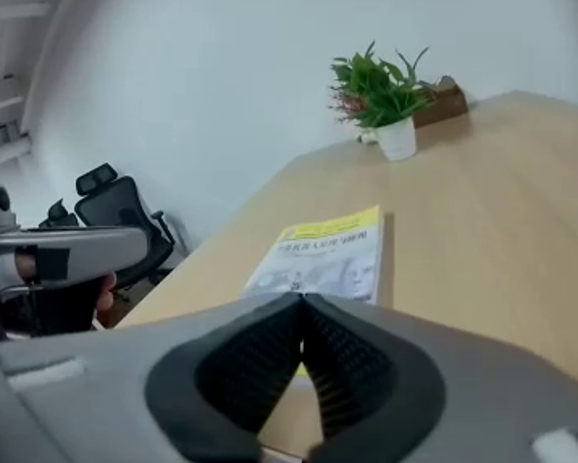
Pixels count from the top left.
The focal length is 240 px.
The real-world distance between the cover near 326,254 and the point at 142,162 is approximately 1814 mm.
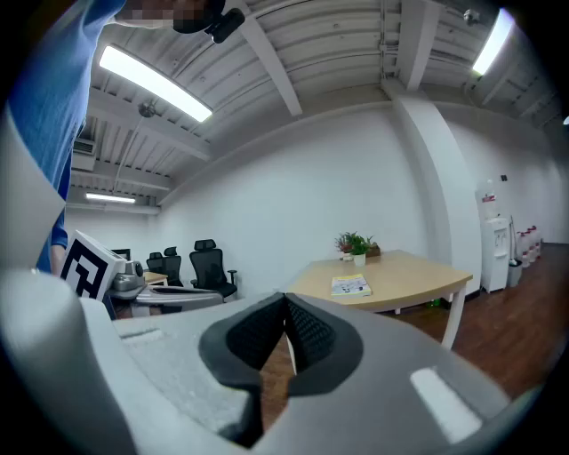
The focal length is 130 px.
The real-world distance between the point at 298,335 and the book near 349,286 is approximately 690 mm.
